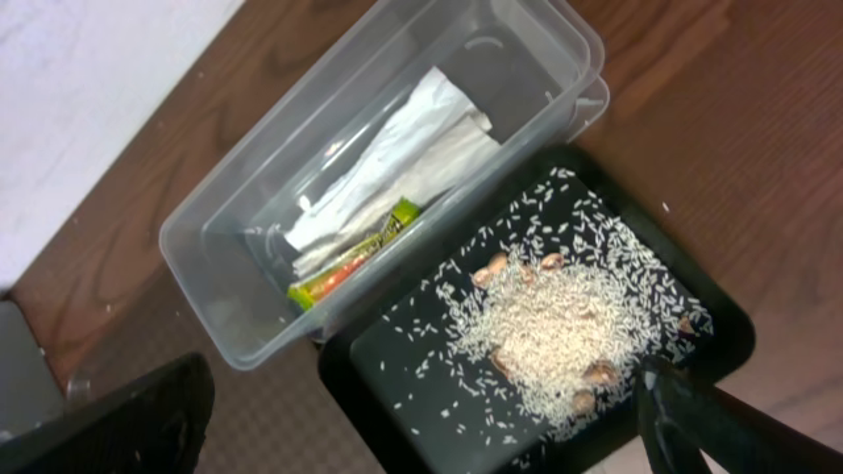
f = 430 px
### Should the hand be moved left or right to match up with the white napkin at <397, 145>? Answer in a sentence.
With respect to the fingers, the white napkin at <397, 145> is located on the left.

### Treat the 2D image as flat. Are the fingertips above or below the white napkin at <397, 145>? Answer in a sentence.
In the 2D image, the fingertips are below the white napkin at <397, 145>.

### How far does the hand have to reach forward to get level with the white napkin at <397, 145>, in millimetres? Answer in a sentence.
Only counting the approach direction, the white napkin at <397, 145> is forward of the fingertip plane by 286 mm.

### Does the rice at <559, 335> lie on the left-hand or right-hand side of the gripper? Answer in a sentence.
The side of the gripper that the rice at <559, 335> is on is the right.

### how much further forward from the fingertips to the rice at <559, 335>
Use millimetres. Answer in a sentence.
Moving straight along its axis, the tool tip reaches the level of the rice at <559, 335> after 196 mm.

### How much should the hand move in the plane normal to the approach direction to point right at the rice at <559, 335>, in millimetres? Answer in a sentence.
The in-plane displacement from the gripper axis to the rice at <559, 335> amounts to 107 mm right and 135 mm down.

